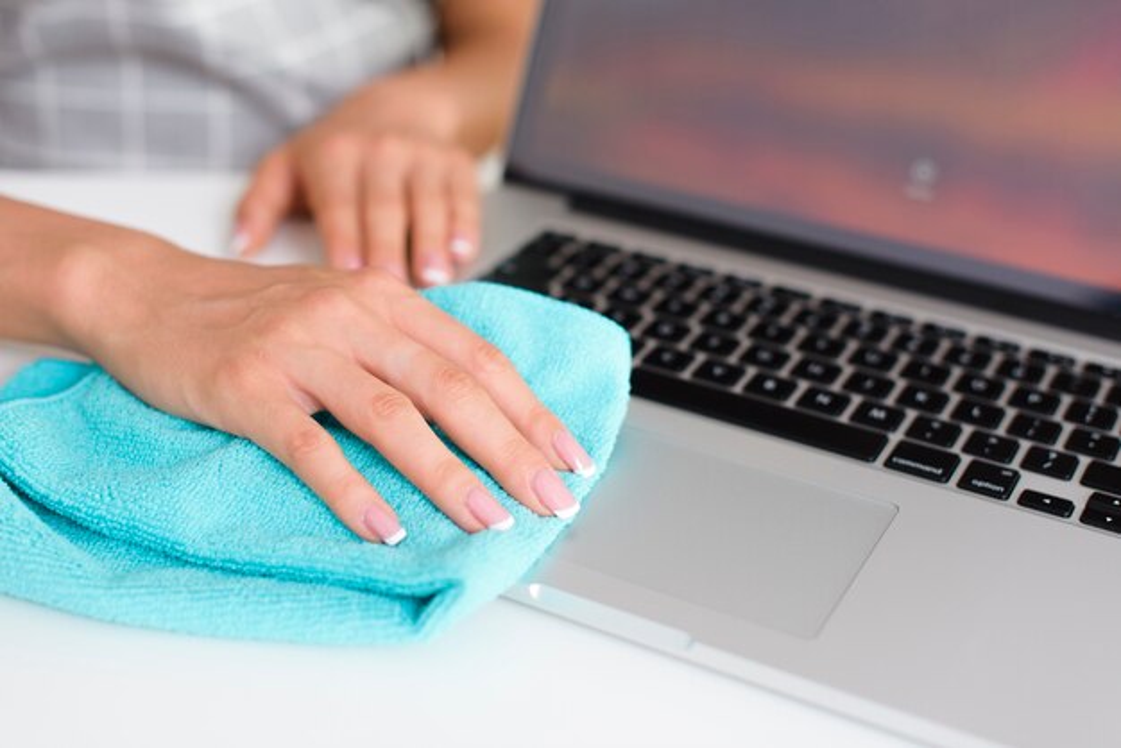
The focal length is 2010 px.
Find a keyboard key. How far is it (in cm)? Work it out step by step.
Position in the image: (760, 416)
Endpoints: (631, 380), (881, 450)
Apparent span = √((881 − 631)² + (450 − 380)²) = 260 px
Real span ≈ 7.2 cm
Distance = focal length × real span ÷ apparent span = 2010 × 7.2 ÷ 260 = 55.7 cm
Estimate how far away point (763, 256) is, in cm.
65.2
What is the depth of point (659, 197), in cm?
66.2
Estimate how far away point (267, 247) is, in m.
0.668
